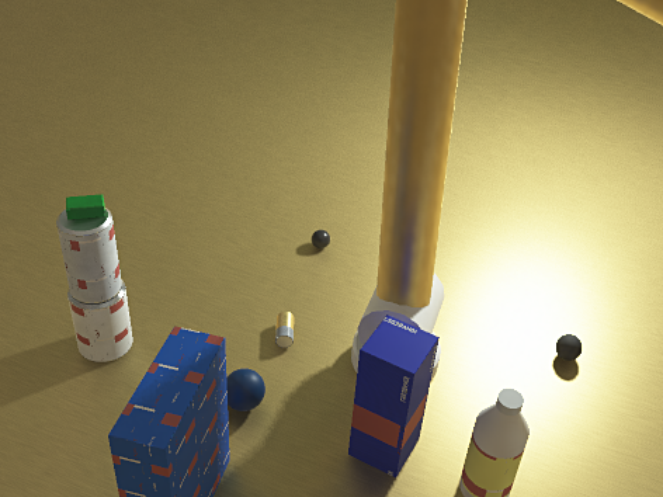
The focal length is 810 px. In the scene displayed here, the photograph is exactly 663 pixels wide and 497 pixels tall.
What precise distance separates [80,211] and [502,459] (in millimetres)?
593

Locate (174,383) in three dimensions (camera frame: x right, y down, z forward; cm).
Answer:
(-16.0, 13.9, 84.7)

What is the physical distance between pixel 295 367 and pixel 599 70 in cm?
123.6

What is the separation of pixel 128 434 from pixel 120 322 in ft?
1.160

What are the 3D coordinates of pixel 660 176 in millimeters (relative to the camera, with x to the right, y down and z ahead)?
(674, -148, 1618)

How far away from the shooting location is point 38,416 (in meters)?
1.084

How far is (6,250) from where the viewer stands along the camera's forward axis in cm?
133.2

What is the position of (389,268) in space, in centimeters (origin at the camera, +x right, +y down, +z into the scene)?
(7.5, 2.6, 104.0)

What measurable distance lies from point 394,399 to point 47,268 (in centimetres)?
64.4

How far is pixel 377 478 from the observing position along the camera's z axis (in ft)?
3.387

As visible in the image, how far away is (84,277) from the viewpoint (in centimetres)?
105.8

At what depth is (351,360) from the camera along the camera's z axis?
1.179 metres

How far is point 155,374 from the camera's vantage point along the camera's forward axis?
33.70 inches

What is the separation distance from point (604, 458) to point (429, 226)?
404 millimetres

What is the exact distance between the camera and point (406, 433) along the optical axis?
98.8 cm

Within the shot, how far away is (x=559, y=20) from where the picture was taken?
2197 mm

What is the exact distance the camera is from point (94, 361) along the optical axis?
1.155m
